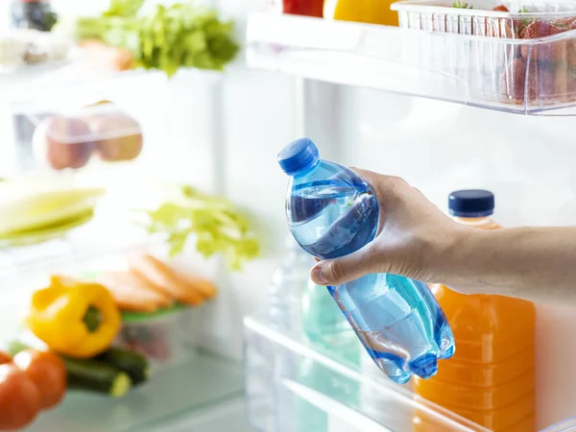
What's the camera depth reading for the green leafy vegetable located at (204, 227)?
Maybe 1.74 meters.
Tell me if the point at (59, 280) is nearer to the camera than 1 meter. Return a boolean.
false
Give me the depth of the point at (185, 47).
About 1.67 meters from the camera.
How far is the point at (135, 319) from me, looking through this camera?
Maybe 1.74 meters.
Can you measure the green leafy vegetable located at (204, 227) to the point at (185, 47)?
Around 0.23 meters, point to point.
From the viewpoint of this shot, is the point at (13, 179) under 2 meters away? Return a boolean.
true
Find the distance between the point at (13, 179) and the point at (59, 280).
Close to 0.14 meters.
